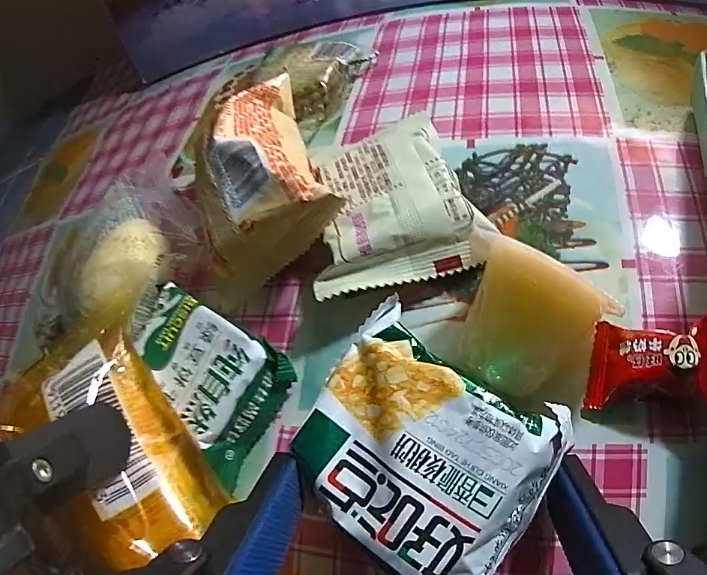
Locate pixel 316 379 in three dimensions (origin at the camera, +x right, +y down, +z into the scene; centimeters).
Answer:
(-1.3, 3.3, 16.3)

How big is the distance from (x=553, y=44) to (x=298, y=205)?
6.64 inches

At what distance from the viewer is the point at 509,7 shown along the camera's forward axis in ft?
0.778

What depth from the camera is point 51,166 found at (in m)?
0.387

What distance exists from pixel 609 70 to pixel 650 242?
4.14 inches

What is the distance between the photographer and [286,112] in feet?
0.685

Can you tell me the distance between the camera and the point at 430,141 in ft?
0.587

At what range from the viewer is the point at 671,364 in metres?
0.105

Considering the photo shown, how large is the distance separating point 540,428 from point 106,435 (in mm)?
113

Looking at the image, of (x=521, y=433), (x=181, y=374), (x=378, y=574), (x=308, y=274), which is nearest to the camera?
(x=521, y=433)

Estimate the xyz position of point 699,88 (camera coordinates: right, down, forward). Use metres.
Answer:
(0.131, -0.085, 0.132)

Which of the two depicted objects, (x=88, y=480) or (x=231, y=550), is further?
(x=88, y=480)

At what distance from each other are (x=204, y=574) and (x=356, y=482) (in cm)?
4.9

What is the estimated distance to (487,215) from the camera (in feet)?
0.555

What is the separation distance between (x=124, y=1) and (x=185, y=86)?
11.1cm

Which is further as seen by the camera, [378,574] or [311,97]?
[311,97]

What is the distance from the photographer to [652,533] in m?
0.098

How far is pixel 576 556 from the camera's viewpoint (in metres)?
0.080

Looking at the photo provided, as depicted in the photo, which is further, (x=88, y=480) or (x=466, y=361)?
(x=466, y=361)

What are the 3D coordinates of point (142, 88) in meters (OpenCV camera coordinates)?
(-0.200, -0.186, 0.370)

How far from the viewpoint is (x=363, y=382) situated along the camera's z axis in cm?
12.1

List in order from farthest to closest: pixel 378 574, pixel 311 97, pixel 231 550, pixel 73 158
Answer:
pixel 73 158, pixel 311 97, pixel 378 574, pixel 231 550

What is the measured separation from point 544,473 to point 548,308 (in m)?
0.042
